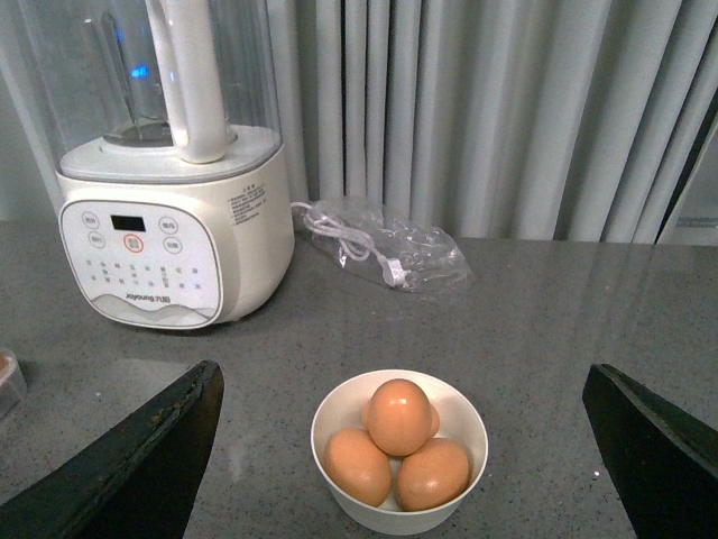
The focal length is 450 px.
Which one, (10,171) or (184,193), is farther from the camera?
(10,171)

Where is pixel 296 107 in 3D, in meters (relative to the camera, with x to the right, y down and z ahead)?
(-0.084, -0.223, 0.589)

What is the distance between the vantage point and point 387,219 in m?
0.62

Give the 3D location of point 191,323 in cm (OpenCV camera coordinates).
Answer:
(-16.4, 4.7, 43.2)

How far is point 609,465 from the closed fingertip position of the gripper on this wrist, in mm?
48

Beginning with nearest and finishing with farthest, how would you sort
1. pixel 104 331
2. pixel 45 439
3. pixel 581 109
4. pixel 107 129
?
pixel 45 439 < pixel 107 129 < pixel 104 331 < pixel 581 109

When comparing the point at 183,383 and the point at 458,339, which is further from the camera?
the point at 458,339

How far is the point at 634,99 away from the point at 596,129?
0.199 ft

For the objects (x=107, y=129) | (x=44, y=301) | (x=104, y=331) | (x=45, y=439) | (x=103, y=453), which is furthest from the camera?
(x=44, y=301)

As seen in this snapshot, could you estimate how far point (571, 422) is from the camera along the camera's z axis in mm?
370

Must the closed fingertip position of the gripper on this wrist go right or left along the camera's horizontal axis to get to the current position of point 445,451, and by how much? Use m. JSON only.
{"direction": "right", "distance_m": 0.049}

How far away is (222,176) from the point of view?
380 millimetres

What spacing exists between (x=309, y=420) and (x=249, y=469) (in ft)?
0.20

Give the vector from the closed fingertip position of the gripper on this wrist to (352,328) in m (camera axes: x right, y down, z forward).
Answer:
(-0.015, 0.034, 0.377)

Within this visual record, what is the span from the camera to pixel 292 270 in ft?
1.90

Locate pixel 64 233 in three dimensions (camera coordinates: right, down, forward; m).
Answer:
(-0.268, -0.039, 0.401)

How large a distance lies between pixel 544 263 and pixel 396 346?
10.92 inches

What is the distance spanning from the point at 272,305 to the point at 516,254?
347mm

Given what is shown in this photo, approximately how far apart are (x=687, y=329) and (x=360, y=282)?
0.37m

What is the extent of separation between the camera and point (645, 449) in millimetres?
81

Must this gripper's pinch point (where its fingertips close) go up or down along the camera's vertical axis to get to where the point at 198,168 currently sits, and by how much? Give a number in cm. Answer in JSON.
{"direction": "up", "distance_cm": 11.4}

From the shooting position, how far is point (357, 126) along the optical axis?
0.59 metres

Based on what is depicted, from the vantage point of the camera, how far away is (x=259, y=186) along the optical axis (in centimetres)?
41.8

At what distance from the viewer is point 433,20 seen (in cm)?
51.8

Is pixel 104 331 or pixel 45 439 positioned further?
pixel 104 331

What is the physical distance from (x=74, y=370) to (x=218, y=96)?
28.8 cm

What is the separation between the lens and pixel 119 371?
1.372 ft
